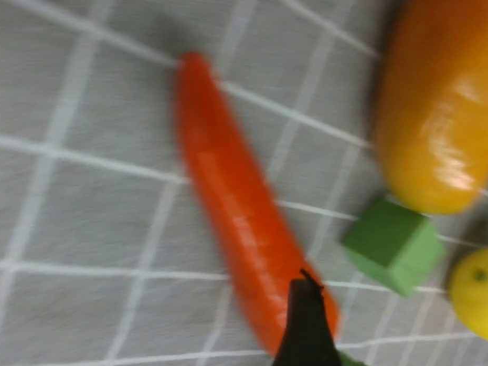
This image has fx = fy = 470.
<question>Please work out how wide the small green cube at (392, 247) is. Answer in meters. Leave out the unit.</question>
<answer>0.045</answer>
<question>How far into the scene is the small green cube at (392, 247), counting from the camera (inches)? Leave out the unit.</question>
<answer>9.3</answer>
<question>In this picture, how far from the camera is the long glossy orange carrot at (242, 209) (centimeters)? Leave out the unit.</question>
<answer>17.3</answer>
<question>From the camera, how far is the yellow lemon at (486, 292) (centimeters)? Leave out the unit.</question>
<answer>31.4</answer>
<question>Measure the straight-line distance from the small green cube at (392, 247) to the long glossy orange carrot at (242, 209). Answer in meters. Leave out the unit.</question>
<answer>0.100</answer>
